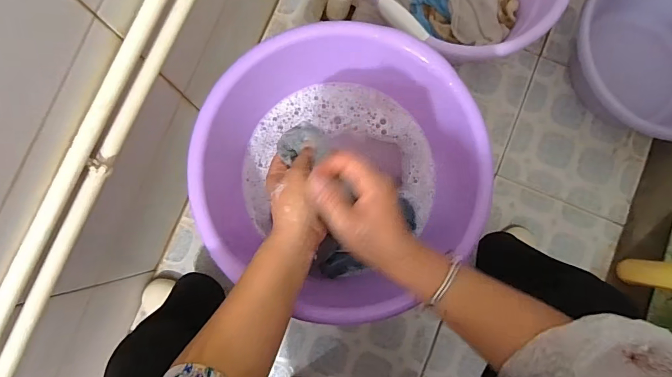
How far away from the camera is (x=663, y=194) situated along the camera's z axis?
0.863 m

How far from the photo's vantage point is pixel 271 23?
89.8 centimetres

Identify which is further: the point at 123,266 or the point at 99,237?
the point at 123,266

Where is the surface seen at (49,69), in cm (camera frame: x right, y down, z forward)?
(-27.1, -11.3, 38.0)

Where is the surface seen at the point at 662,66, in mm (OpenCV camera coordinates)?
(719, -269, 885)

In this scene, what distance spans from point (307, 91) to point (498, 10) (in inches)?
21.29

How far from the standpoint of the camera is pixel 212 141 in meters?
0.496

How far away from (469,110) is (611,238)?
22.85 inches

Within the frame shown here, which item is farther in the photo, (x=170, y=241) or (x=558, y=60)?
(x=558, y=60)

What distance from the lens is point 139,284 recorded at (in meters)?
0.783

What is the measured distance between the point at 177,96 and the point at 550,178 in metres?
0.762

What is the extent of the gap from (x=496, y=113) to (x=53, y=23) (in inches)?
31.84

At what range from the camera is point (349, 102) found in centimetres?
60.5

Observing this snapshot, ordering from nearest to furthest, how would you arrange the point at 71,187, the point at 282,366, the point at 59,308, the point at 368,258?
1. the point at 368,258
2. the point at 71,187
3. the point at 59,308
4. the point at 282,366

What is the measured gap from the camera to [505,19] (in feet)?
2.858

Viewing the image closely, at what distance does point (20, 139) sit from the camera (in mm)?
380

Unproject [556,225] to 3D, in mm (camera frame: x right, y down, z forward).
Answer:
(474, 79, 863)

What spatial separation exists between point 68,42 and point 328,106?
33.0 centimetres

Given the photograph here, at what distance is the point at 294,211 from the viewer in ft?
1.293

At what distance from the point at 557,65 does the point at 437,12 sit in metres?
0.290

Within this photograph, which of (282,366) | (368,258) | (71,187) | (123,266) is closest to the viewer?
(368,258)

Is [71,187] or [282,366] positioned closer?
[71,187]

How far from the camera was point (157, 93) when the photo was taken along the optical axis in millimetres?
583
